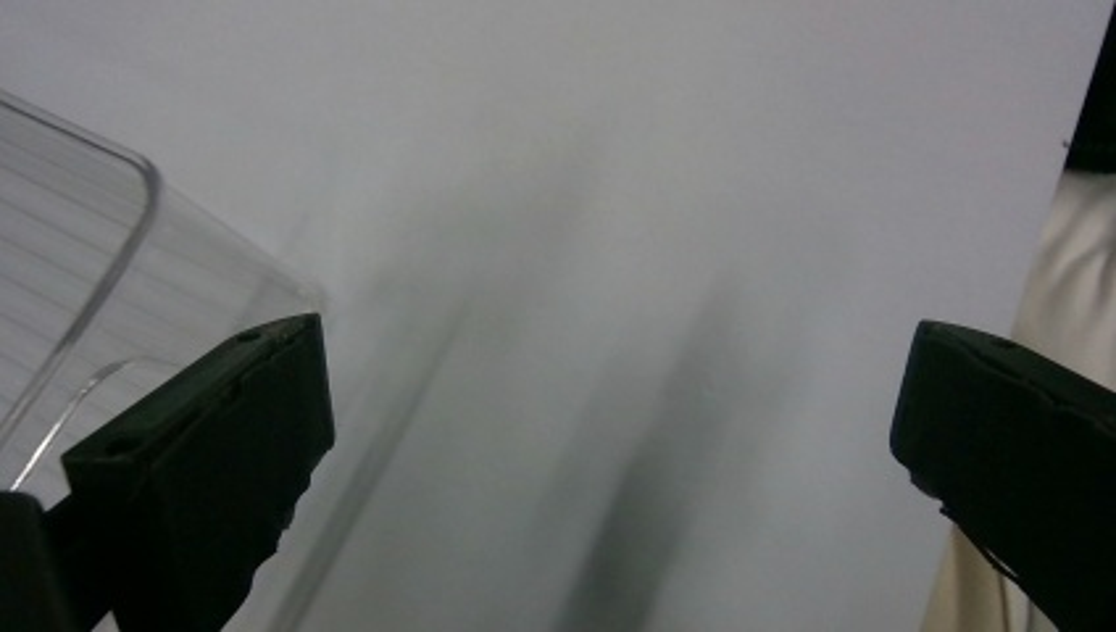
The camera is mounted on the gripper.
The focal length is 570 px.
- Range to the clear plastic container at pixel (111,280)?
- Somewhere near 17.7 centimeters.
